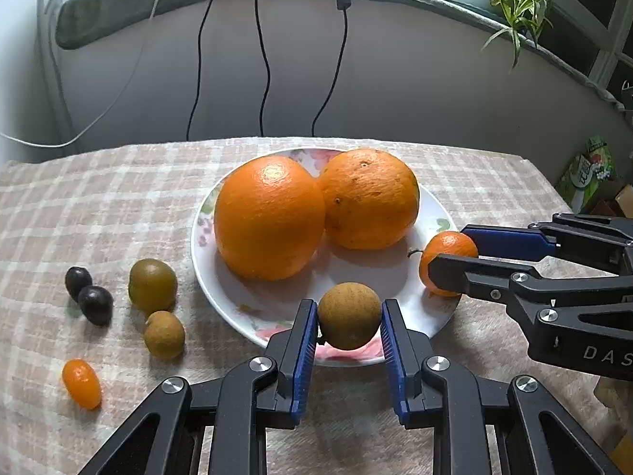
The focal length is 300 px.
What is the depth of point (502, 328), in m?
0.190
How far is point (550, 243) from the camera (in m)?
0.137
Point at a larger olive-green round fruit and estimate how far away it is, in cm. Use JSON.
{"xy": [151, 278], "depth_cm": 14.2}
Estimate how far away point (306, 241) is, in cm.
15.3
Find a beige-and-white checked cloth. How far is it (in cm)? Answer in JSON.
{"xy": [348, 472], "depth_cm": 11.2}
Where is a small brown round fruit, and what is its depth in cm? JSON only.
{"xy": [351, 308], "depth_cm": 10.6}
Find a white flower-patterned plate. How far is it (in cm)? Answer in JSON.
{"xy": [260, 308], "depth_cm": 15.0}
